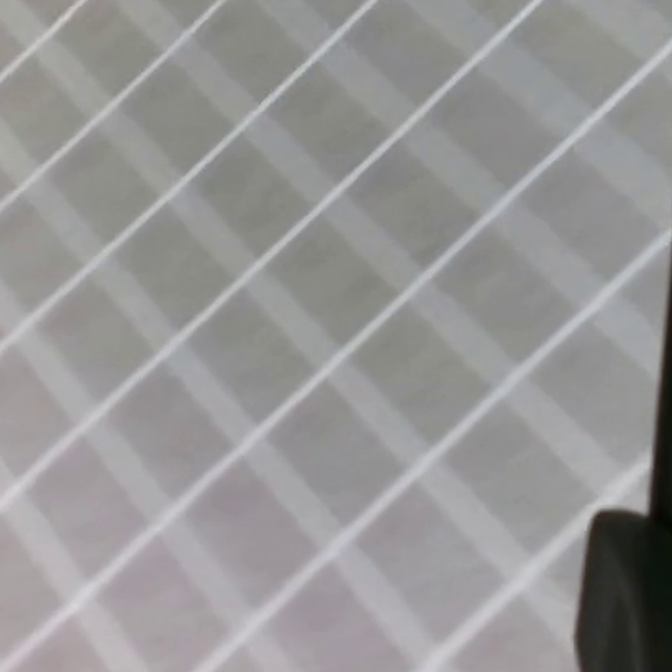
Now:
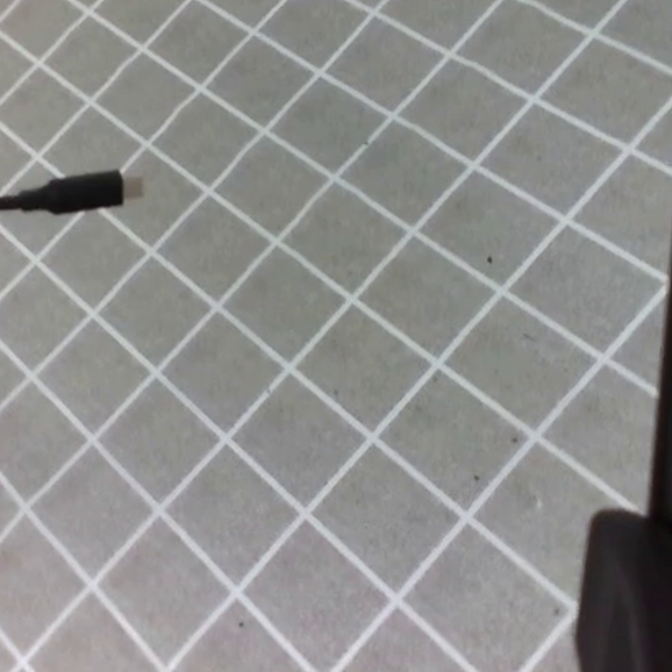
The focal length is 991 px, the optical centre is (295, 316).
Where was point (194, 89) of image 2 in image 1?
out of view
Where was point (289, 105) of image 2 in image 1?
out of view
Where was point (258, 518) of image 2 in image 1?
[187, 288]
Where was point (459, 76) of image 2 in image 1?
out of view
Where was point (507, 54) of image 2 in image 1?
out of view
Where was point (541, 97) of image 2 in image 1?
out of view
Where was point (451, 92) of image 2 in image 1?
out of view
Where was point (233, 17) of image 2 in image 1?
out of view
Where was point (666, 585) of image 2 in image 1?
on the gripper
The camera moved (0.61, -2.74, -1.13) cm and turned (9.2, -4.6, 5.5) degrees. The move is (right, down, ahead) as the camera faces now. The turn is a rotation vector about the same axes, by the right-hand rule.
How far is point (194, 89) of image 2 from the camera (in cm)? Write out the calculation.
In image 1: out of view, so can't triangulate
Depth ≈ 52.0 cm
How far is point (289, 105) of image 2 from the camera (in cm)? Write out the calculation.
In image 1: out of view, so can't triangulate
Depth ≈ 49.8 cm
